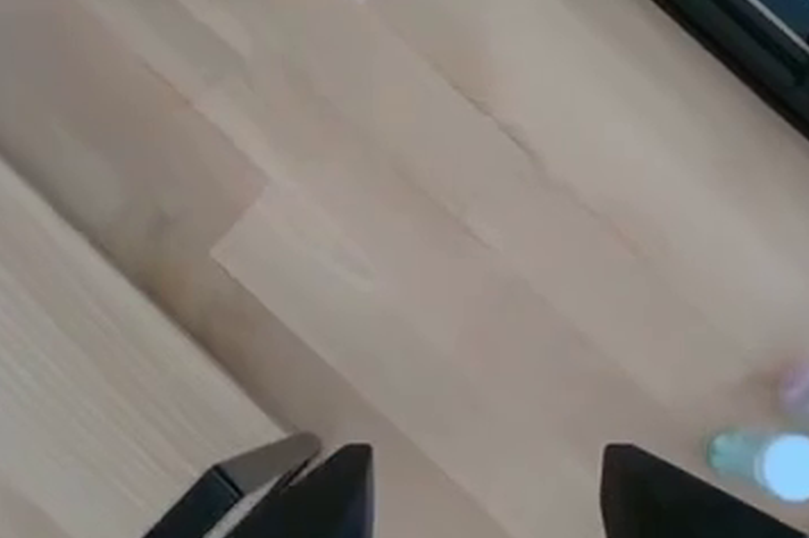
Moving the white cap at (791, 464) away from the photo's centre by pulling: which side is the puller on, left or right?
Right

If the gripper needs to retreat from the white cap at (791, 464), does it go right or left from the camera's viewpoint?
Left

